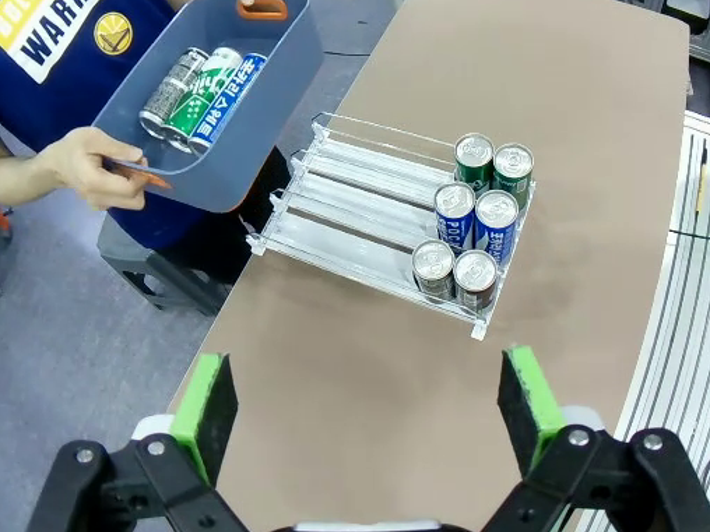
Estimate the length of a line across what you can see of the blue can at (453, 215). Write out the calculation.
True size ≈ 4.5 cm
Edge pixels: (436, 215), (474, 215)
Size in the image = 474 − 436 = 38 px
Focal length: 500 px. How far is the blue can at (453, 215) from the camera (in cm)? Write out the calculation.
Distance from the camera = focal length × true size / size in the image = 500 × 4.5 / 38 = 59.2 cm
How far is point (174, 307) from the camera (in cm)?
174.2
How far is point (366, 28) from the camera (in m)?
2.242
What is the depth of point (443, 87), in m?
0.863
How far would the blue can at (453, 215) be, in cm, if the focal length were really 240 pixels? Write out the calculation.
Distance from the camera = focal length × true size / size in the image = 240 × 4.5 / 38 = 28.4 cm
